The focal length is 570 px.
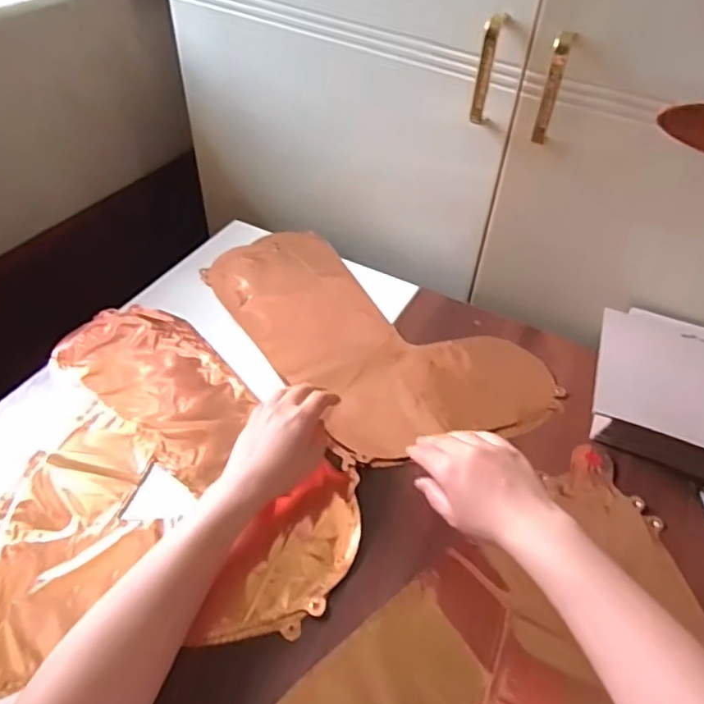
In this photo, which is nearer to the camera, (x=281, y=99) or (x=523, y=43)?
(x=523, y=43)

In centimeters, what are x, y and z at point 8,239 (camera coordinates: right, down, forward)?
(-47.1, -15.5, 81.0)

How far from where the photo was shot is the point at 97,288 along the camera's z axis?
3.234 feet

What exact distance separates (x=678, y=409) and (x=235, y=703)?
0.476m

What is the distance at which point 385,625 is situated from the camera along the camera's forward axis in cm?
43.4

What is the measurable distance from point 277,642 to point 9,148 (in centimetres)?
71.5

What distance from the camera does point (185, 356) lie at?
618mm

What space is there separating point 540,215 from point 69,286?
28.94 inches

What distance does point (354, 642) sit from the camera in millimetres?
426

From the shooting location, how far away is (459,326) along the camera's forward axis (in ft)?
2.252

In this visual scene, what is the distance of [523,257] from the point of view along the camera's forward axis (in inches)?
26.43

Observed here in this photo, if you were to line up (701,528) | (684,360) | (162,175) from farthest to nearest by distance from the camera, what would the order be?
1. (162,175)
2. (684,360)
3. (701,528)

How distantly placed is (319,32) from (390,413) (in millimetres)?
545

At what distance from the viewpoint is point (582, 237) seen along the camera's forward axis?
647 mm

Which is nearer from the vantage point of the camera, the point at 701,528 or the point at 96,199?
the point at 701,528

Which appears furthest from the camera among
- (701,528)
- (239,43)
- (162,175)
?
(162,175)

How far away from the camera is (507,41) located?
1.754 feet

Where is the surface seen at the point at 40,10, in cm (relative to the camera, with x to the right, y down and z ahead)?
(-40.4, -44.6, 77.0)

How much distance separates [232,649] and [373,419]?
0.784 ft

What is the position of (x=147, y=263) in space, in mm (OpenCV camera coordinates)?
(-364, -157, 1039)

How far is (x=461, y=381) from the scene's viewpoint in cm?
61.2

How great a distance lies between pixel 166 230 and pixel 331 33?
447 millimetres

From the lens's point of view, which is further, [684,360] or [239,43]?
[239,43]
